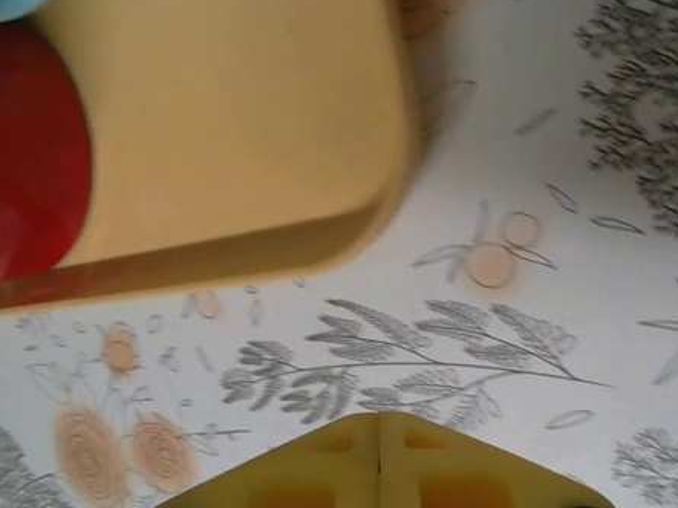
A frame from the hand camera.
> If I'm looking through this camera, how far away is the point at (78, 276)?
The point at (78, 276) sits about 20.3 cm away.
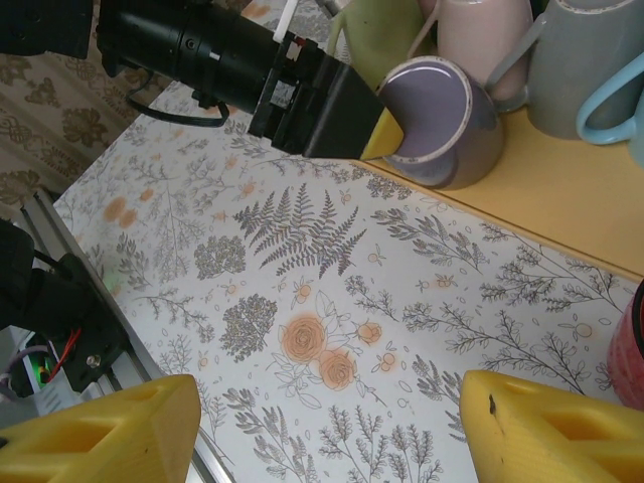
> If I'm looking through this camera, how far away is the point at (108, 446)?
The point at (108, 446) sits about 6.1 cm away.
